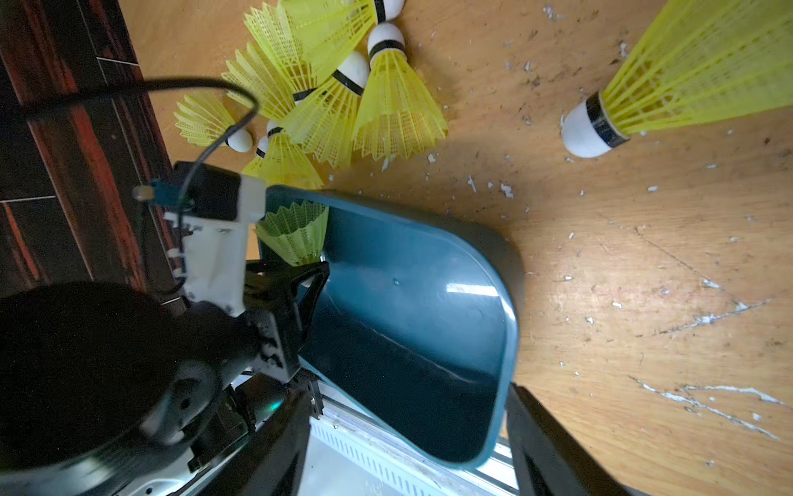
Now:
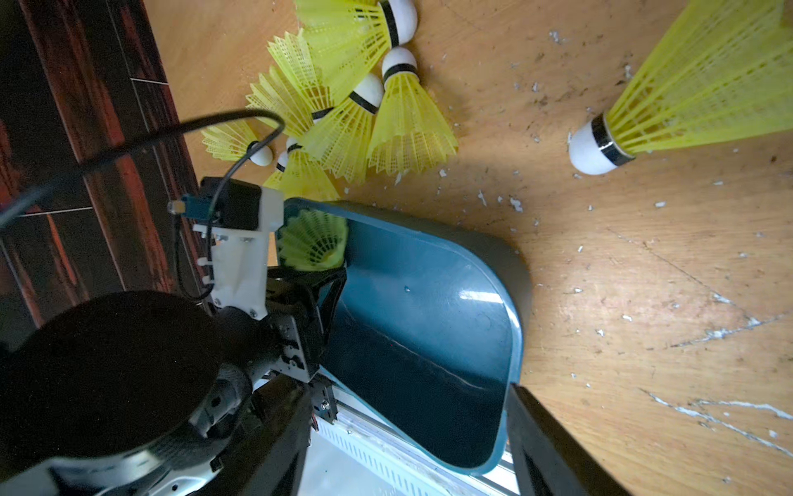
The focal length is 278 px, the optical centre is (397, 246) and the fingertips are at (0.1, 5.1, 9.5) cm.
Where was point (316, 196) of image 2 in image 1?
[299, 183]
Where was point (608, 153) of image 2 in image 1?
[603, 134]
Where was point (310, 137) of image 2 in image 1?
[291, 119]
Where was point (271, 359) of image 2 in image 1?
[247, 358]
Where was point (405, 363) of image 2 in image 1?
[394, 357]
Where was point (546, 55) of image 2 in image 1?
[539, 32]
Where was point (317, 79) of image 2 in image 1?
[298, 56]
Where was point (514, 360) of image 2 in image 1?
[508, 354]
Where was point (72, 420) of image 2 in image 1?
[3, 428]
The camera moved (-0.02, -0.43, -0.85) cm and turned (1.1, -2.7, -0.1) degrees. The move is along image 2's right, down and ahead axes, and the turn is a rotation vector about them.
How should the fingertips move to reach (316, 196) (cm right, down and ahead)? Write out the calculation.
Match in image 1: (299, 183)
Lens distortion: small
Without the rotation = (299, 183) rotated by (-1.1, 2.7, 0.1) degrees = (314, 189)
Parallax in y = 189 − 196 = -7 px, too small to triangulate
Estimated depth ≈ 29.9 cm
Right of the camera ≈ -8.8 cm
Down from the camera ≈ -5.1 cm
From the fingertips = (right, down, depth) − fingertips = (-8.8, -5.1, 29.9) − (0.1, 5.1, 9.5) = (-8.9, -10.2, 20.4) cm
If I closed now, would that point be between the fingertips? no
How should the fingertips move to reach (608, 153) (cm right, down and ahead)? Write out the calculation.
Match in image 1: (603, 134)
Lens distortion: small
Without the rotation = (603, 134) rotated by (-1.1, 2.7, 0.1) degrees = (623, 137)
Parallax in y = 137 − 153 = -16 px
Pixels from centre = 137 − 246 = -109 px
Depth = (focal length × move down − pixels from centre × move ahead) / parallax = (278 × (-0.43) − (-109) × (-0.85)) / (-16) = (-119.54 − 92.65) / (-16) = -212.19 / (-16) = 13.3 cm
Right of the camera ≈ 10.1 cm
Down from the camera ≈ -4.2 cm
From the fingertips = (right, down, depth) − fingertips = (10.1, -4.2, 13.3) − (0.1, 5.1, 9.5) = (10.0, -9.3, 3.8) cm
If I closed now, would that point be between the fingertips? no
